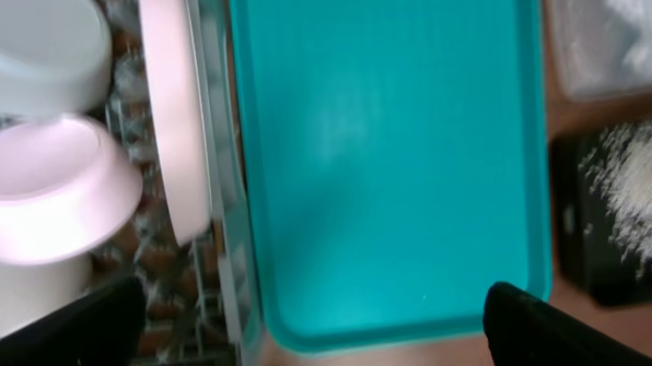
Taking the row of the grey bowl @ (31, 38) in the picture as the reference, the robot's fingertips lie below it.
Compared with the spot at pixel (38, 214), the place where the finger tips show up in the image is lower.
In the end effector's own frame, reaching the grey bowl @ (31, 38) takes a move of 19.1 centimeters to the left, 4.8 centimeters up and 17.9 centimeters forward.
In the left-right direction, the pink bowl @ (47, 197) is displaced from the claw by 17.3 centimeters to the left.
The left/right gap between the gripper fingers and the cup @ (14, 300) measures 21.1 centimeters to the left.
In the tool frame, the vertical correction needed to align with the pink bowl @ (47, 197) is 4.3 centimeters down.
